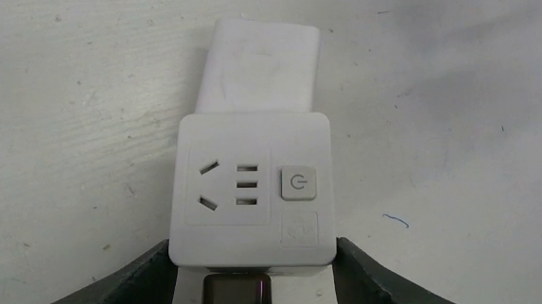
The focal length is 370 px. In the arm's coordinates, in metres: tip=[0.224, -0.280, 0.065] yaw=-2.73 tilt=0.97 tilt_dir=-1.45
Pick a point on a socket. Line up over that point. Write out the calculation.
Socket: pixel (251, 191)
Spot straight below the gripper: (256, 245)
Offset right in the picture ~ -0.007 m
Offset up in the picture ~ 0.021 m
Picture right, in the arm's axes = (cos(yaw), sin(yaw)) = (cos(-2.73), sin(-2.73)) = (-0.916, -0.400)
Picture up, in the arm's axes = (-sin(yaw), cos(yaw)) = (0.400, -0.916)
Move = offset right * picture right + offset up * picture up = -0.007 * (-0.916, -0.400) + 0.021 * (0.400, -0.916) = (0.015, -0.016) m
Goal = tip + move = (0.224, -0.280) + (0.015, -0.016) = (0.239, -0.296) m
Distance to move = sqrt(0.015**2 + (-0.016)**2) = 0.022 m
Lined up before the move (within 0.02 m)? 0.022 >= 0.02, so no
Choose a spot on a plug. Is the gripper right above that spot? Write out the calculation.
Plug: pixel (261, 64)
Spot straight below the gripper: (256, 245)
Offset right in the picture ~ 0.007 m
Offset up in the picture ~ 0.080 m
Picture right, in the arm's axes = (cos(yaw), sin(yaw)) = (cos(-2.73), sin(-2.73)) = (-0.916, -0.400)
Picture up, in the arm's axes = (-sin(yaw), cos(yaw)) = (0.400, -0.916)
Move = offset right * picture right + offset up * picture up = 0.007 * (-0.916, -0.400) + 0.080 * (0.400, -0.916) = (0.026, -0.076) m
Goal = tip + move = (0.224, -0.280) + (0.026, -0.076) = (0.250, -0.356) m
Distance to move = sqrt(0.026**2 + (-0.076)**2) = 0.080 m
Lined up (within 0.02 m)? 0.080 >= 0.02, so no
